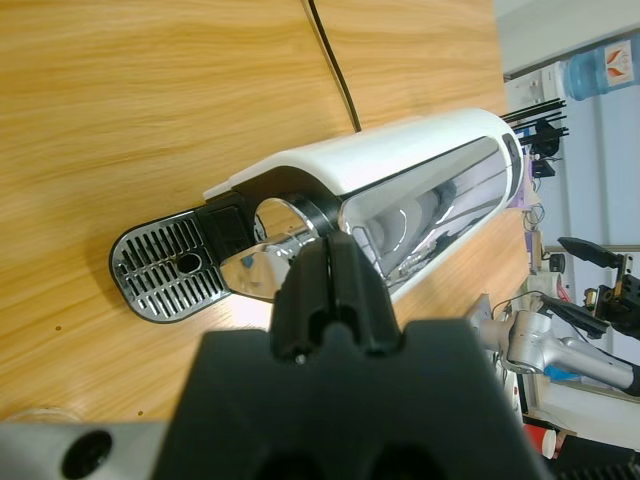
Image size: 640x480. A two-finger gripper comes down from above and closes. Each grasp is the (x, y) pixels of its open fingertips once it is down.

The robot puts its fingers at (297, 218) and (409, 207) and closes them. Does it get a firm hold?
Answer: No

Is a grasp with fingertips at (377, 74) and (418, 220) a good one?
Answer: No

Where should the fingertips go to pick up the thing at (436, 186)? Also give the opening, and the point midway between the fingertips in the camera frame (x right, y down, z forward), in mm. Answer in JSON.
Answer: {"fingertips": [[359, 124], [393, 276]], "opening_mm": 90, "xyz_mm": [30, -31, 172]}

